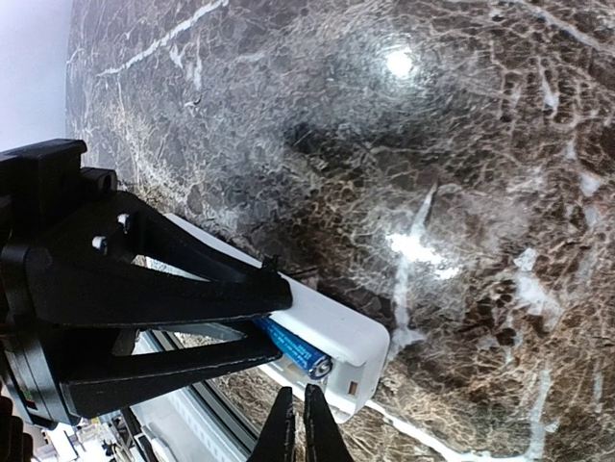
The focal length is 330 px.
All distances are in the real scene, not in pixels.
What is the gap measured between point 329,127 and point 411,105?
29 mm

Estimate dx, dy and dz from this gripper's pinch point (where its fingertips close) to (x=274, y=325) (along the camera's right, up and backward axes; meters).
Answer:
(-0.009, 0.020, -0.016)

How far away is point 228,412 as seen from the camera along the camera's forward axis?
8.38 inches

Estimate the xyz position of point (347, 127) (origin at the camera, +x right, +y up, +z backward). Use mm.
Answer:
(15, 32, -96)

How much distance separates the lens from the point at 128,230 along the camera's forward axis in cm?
10.9

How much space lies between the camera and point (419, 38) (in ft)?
0.24

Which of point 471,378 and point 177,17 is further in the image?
point 177,17

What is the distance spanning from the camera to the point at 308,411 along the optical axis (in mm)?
76

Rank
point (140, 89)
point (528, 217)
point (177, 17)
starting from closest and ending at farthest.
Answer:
point (528, 217), point (177, 17), point (140, 89)

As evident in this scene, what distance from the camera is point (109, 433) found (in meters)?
2.21

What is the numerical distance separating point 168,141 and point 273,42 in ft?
0.32

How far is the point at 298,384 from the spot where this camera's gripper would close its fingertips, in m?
0.02

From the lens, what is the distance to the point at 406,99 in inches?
3.19

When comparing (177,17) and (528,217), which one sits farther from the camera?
(177,17)

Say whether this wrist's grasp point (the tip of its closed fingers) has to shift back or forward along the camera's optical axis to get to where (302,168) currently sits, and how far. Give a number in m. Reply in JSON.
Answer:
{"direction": "forward", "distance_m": 0.019}

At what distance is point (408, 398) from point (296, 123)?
105 millimetres

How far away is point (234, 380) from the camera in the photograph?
0.621ft

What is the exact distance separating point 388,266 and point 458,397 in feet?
0.16

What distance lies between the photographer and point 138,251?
0.12m

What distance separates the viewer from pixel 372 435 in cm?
11.8

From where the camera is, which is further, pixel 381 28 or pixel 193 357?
pixel 193 357

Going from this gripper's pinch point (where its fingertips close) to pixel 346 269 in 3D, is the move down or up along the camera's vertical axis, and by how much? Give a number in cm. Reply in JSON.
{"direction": "up", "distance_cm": 3.9}

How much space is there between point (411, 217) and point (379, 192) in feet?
0.04

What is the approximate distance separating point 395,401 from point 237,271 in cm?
7.4

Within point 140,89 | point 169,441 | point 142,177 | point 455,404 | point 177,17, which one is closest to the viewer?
point 455,404

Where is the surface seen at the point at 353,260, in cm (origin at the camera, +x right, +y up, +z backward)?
(1.8, -0.9, -10.7)

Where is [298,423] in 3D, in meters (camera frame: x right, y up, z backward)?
(0.000, -0.100, -0.152)
